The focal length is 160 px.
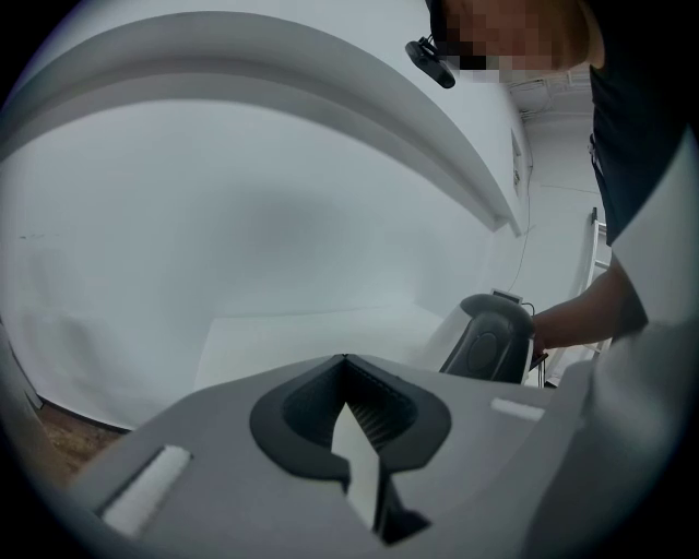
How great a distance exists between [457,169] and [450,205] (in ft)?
0.625

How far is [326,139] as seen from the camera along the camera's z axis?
0.362 meters

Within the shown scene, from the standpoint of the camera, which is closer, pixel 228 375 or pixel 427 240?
pixel 228 375

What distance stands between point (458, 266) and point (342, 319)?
2.610ft

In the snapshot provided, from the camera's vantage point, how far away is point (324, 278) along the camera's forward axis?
0.490m

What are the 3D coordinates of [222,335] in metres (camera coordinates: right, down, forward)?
(-0.292, 0.136, 0.309)

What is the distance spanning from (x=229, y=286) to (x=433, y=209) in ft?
2.547

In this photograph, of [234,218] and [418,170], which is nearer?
[234,218]

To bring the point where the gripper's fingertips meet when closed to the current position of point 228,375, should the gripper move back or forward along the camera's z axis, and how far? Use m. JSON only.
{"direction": "forward", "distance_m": 0.113}

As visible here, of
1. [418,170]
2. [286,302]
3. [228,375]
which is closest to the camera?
[228,375]

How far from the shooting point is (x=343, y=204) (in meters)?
0.445

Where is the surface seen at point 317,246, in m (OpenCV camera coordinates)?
(-0.090, -0.085, 0.448)

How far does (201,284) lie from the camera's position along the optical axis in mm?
329

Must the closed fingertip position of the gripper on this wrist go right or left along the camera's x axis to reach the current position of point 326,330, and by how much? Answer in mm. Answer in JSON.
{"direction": "left", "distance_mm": 72}

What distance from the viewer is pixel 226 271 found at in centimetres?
35.3

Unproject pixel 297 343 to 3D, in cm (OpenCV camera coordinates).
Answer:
(-12.1, 15.5, 35.6)

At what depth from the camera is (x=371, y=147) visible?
1.399 ft

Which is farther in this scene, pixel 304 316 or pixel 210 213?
pixel 304 316

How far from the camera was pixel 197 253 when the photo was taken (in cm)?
30.7

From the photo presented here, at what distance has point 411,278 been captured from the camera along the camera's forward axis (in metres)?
0.686

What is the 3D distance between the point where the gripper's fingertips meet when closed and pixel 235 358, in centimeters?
29.6

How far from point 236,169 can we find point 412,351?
62.3cm

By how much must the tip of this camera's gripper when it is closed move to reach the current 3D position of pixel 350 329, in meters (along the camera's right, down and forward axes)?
(-0.007, 0.098, 0.348)

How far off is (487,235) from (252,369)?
152.4cm

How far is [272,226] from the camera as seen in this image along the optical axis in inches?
14.84

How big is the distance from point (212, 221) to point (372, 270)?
48.9 cm

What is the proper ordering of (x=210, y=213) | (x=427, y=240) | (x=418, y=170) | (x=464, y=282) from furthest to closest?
1. (x=464, y=282)
2. (x=427, y=240)
3. (x=418, y=170)
4. (x=210, y=213)
